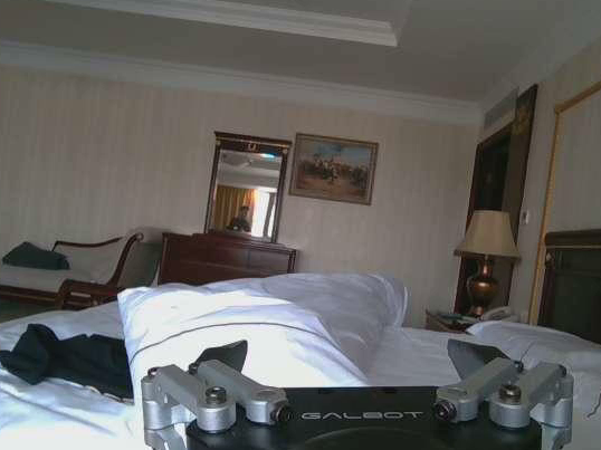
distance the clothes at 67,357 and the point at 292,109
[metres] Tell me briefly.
3.67 m
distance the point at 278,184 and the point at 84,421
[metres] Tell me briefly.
3.61 m
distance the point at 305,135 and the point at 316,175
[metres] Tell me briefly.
0.40 m
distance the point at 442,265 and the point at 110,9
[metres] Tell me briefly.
3.47 m
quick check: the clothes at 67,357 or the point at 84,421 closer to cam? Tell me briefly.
Looks like the point at 84,421.
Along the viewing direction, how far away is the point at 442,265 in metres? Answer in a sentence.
It's about 4.12 m away.
